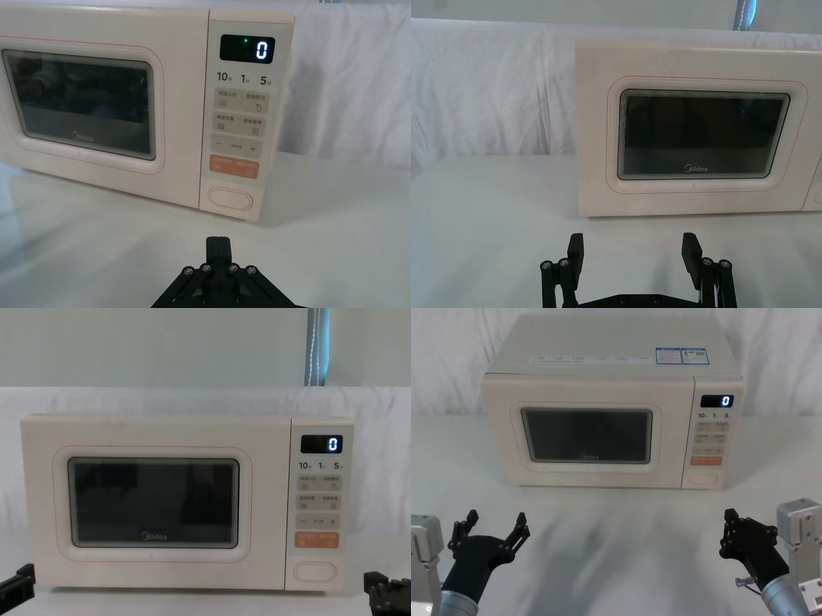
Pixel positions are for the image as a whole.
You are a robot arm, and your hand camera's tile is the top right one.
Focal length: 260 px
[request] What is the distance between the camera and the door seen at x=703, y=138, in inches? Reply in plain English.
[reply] Along the camera's viewing axis, the door seen at x=703, y=138 is 13.5 in out.
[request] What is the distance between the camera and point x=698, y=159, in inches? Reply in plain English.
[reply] Along the camera's viewing axis, point x=698, y=159 is 14.0 in out.
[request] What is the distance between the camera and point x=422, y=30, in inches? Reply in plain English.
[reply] Along the camera's viewing axis, point x=422, y=30 is 22.0 in out.
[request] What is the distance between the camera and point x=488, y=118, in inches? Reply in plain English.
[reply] Along the camera's viewing axis, point x=488, y=118 is 24.9 in out.
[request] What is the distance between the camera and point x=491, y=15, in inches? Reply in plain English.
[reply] Along the camera's viewing axis, point x=491, y=15 is 31.3 in out.
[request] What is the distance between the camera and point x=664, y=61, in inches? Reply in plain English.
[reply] Along the camera's viewing axis, point x=664, y=61 is 11.5 in out.
